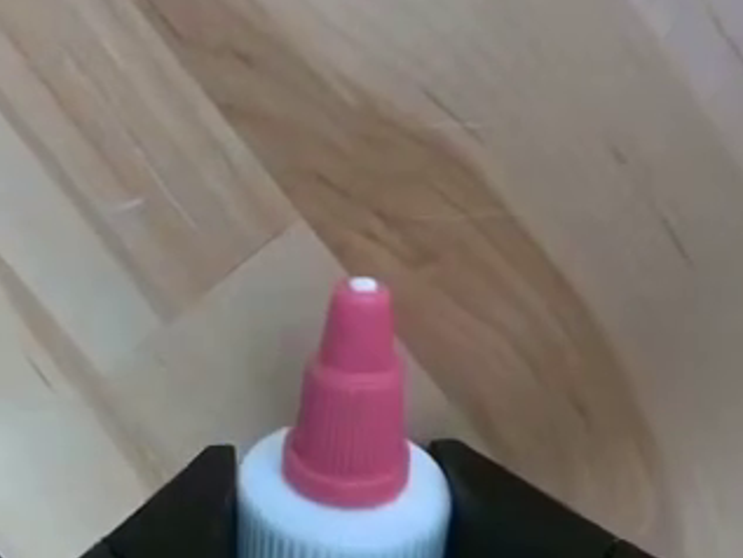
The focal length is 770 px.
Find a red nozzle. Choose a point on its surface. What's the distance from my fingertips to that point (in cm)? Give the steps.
Where the fingertips would meet: pixel (353, 486), depth ~ 10.9 cm
Red nozzle: pixel (345, 439), depth ~ 9.1 cm
Forward = object depth - fingertip depth = 9.1 - 10.9 = -1.8 cm
Right of the fingertips ~ -0.3 cm
Down from the fingertips ~ -0.9 cm
Distance = sqrt(forward**2 + right**2 + down**2) = sqrt((-1.8)**2 + (-0.3)**2 + (-0.9)**2) = 2.0 cm
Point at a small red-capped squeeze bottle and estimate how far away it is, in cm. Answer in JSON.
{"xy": [341, 514], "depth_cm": 9.2}
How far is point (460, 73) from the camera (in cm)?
8.9
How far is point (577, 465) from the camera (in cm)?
10.6
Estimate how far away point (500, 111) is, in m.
0.089
